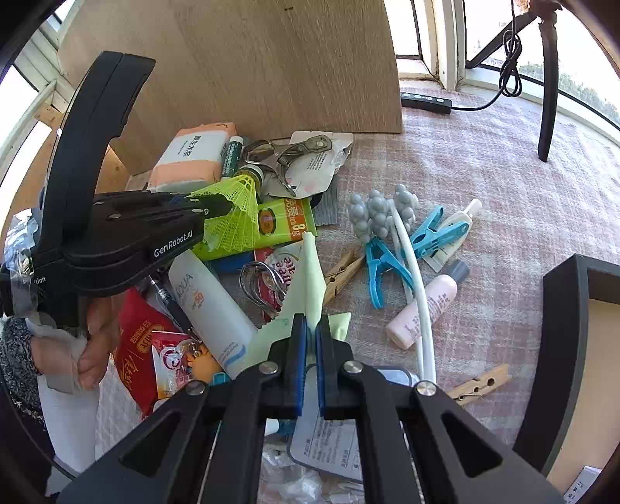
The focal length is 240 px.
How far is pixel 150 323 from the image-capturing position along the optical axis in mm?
168

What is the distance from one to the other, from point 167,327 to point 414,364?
0.635 ft

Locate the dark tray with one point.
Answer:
[562, 349]

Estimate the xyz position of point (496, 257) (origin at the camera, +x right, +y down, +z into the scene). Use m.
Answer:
(0.138, -0.001, 0.139)

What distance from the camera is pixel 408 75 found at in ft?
0.76

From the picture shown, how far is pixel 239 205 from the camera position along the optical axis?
0.17 m

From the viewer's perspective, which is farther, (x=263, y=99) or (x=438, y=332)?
(x=263, y=99)

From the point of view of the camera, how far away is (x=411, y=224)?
155 mm

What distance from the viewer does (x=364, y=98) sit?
7.34 inches

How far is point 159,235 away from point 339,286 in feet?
0.37

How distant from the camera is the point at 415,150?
0.19m

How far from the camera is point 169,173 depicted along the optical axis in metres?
0.20

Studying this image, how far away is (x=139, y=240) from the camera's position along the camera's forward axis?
78 millimetres

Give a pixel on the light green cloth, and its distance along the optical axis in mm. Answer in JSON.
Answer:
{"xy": [314, 279], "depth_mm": 114}

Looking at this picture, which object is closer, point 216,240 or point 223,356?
point 223,356

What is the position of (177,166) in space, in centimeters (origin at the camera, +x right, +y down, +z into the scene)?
(-13.4, -9.2, 20.1)

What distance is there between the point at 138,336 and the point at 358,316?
184 mm

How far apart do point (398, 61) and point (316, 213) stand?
0.27 meters

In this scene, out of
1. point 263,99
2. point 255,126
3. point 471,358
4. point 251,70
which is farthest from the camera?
point 255,126
